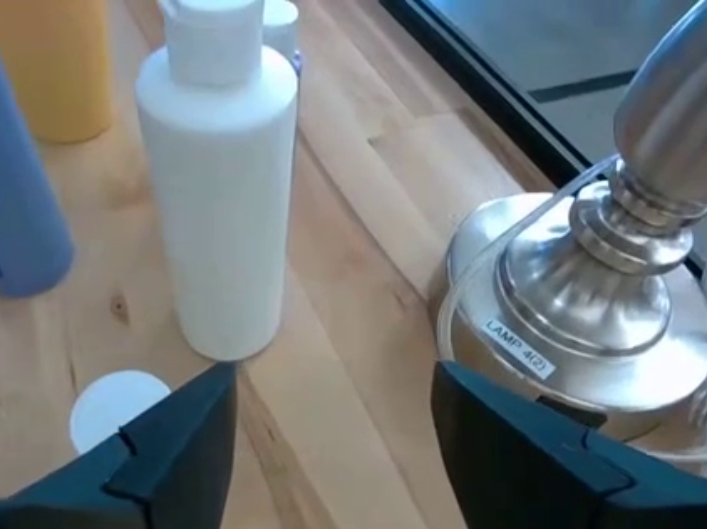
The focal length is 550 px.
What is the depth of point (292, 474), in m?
0.230
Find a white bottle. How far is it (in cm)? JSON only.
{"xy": [218, 184], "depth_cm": 16.8}
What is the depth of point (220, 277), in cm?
20.8
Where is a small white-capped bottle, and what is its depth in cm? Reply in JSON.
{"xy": [282, 30], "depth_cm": 25.7}
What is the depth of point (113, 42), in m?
0.412
